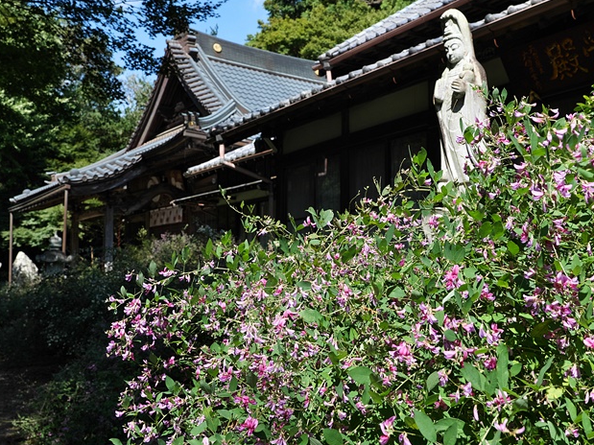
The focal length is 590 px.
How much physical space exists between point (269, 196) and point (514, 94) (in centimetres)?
560

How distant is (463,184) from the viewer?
7.48 ft

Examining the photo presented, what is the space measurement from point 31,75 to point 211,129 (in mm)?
3153

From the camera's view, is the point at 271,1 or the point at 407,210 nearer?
the point at 407,210

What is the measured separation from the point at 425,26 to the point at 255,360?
241 inches

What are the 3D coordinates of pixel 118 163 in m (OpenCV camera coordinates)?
(-4.59, -1.53, 15.43)

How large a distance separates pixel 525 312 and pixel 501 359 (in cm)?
28

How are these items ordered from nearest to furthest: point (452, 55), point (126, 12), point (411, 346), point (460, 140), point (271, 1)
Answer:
point (411, 346) → point (460, 140) → point (452, 55) → point (126, 12) → point (271, 1)

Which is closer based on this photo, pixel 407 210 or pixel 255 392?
pixel 255 392

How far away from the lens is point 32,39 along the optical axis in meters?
7.85

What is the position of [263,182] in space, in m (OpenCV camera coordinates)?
(-0.60, -0.72, 10.63)

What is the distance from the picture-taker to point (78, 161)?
2876 centimetres

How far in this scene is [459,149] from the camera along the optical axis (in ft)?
14.1

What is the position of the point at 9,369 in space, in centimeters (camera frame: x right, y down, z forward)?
(-449, 229, 958)

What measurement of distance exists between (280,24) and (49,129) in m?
12.1

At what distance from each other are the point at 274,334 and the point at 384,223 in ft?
2.23

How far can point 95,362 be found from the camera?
6.91 metres

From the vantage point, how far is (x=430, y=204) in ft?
7.45

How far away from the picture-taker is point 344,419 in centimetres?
181

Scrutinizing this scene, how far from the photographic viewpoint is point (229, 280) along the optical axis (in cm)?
251

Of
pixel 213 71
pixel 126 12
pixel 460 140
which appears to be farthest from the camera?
pixel 213 71

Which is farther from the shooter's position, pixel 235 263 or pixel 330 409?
pixel 235 263

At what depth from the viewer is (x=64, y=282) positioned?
979cm
